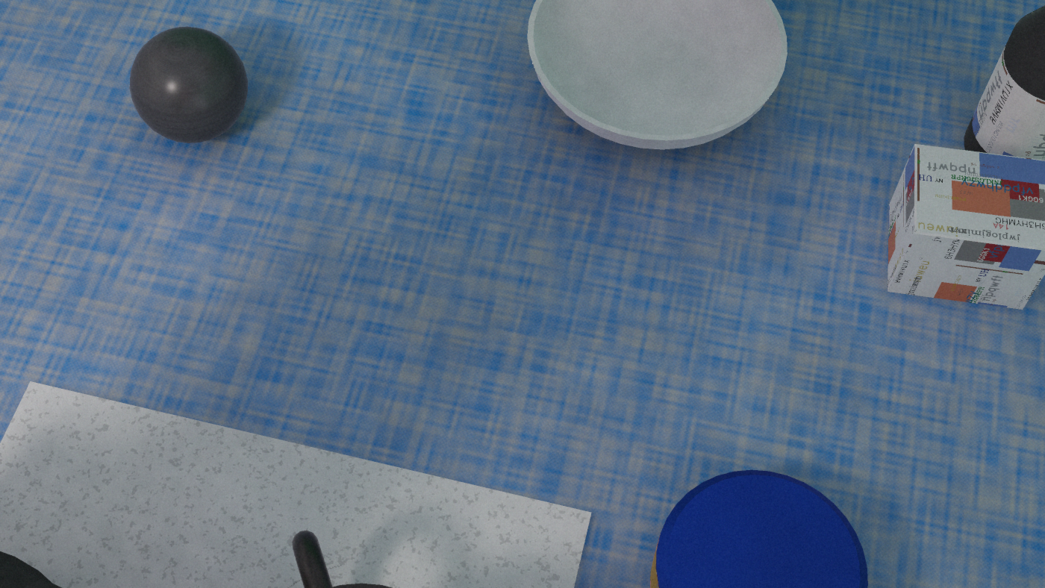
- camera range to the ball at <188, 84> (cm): 66.1
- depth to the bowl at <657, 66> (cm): 73.1
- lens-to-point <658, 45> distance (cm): 73.9
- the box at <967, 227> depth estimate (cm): 62.4
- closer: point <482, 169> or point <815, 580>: point <815, 580>
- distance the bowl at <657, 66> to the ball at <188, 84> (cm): 24.1
